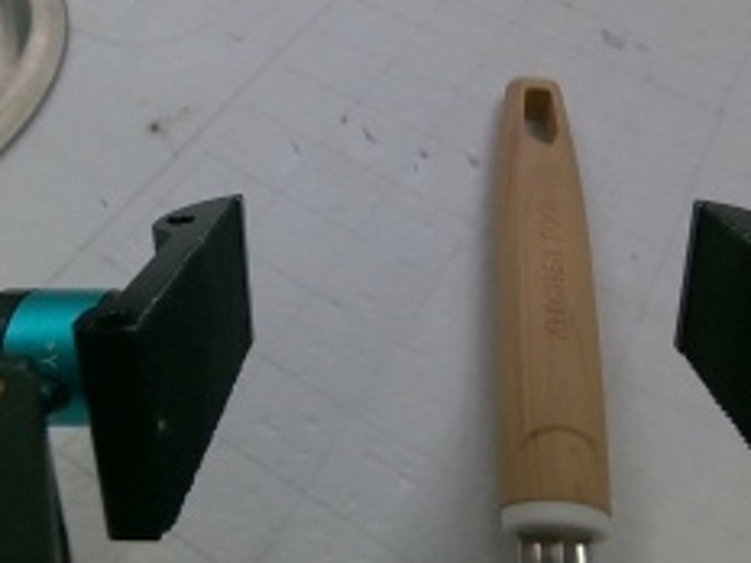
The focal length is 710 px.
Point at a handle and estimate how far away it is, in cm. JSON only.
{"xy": [551, 435], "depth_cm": 13.3}
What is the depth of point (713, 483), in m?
0.150
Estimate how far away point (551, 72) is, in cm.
22.0
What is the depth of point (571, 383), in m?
0.140
